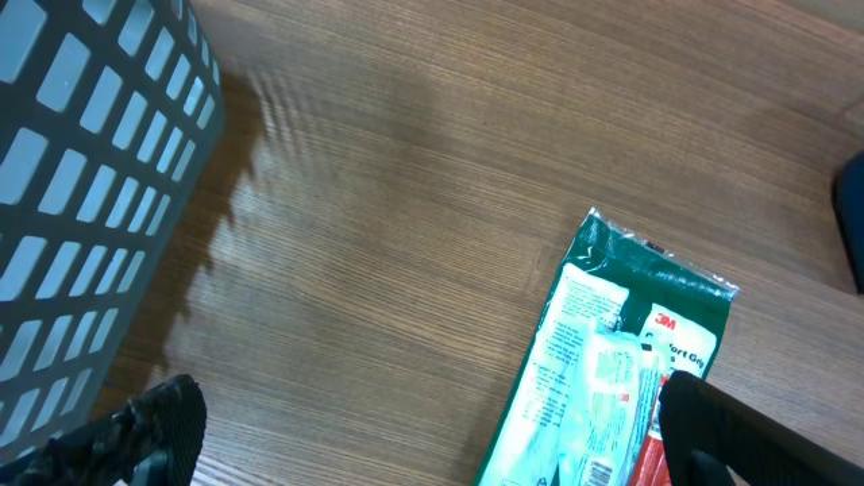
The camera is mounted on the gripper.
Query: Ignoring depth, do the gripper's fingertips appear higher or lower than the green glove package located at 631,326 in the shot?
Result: lower
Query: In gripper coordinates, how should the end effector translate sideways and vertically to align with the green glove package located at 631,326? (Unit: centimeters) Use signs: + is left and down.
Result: -14.4, 12.1
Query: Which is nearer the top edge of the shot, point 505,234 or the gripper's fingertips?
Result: point 505,234
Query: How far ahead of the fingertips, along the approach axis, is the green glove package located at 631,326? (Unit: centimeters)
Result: 18.8
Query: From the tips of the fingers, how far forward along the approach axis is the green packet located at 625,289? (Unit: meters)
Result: 0.204
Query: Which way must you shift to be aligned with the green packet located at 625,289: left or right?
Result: right
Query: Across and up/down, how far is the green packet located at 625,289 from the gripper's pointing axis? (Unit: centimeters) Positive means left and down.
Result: -14.3, 10.0
